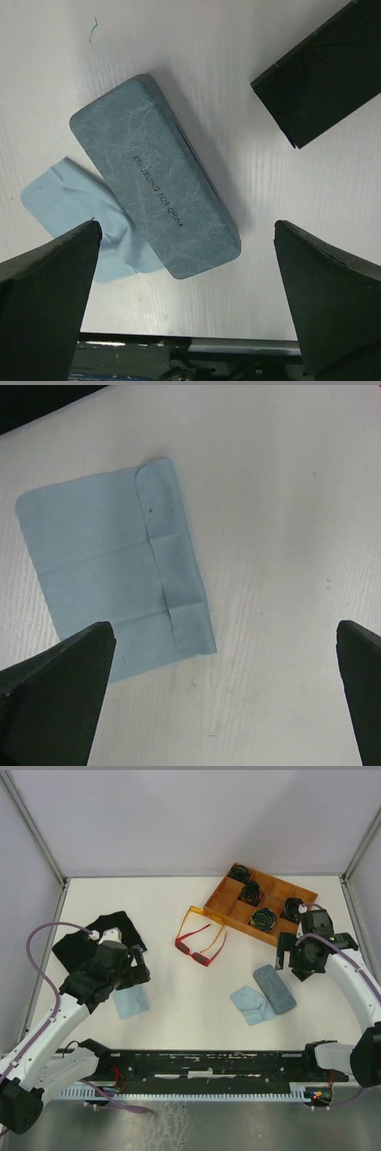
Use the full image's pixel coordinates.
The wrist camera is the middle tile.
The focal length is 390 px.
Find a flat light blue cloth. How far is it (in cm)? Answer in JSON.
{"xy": [115, 564], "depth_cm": 25.9}
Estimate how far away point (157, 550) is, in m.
0.263
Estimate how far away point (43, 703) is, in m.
0.092
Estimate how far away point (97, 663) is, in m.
0.129
